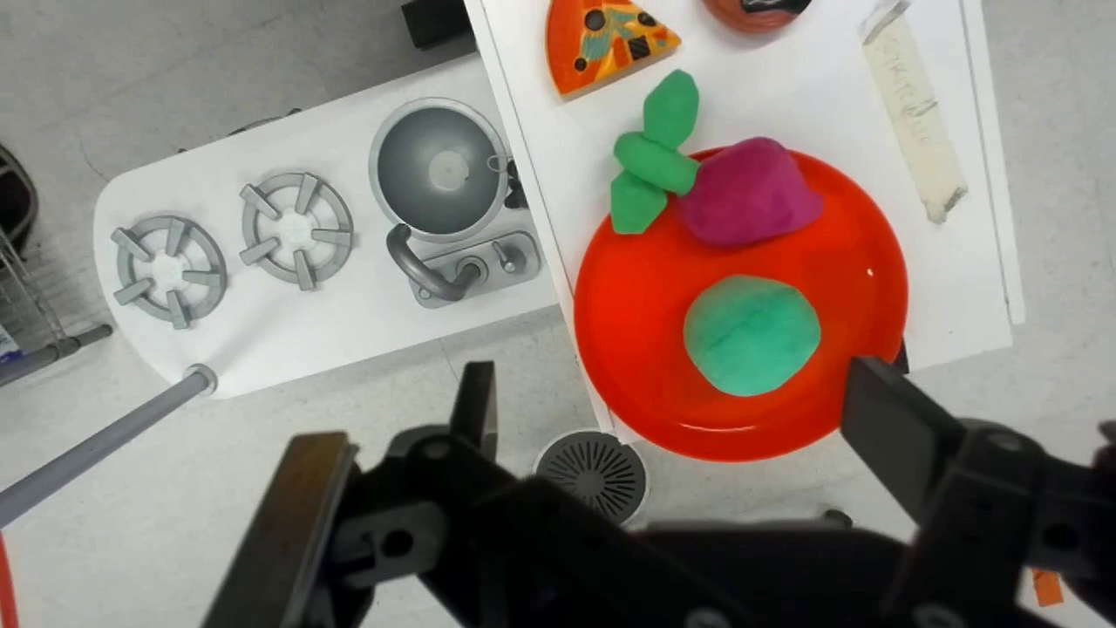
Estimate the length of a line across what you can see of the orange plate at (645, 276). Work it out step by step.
Actual size: about 18.3 cm
Edge pixels: (588, 374), (903, 263)
Apparent size = sqrt((903 - 588)^2 + (374 - 263)^2) = 334 px
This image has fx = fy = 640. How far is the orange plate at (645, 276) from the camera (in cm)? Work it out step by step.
Distance from the camera = focal length * actual size / apparent size = 640 * 18.3 / 334 = 35.1 cm
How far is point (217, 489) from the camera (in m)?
1.400
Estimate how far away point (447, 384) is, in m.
1.309
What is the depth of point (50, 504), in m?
1.439
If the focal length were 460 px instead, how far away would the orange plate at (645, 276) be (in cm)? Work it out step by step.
Distance from the camera = focal length * actual size / apparent size = 460 * 18.3 / 334 = 25.2 cm
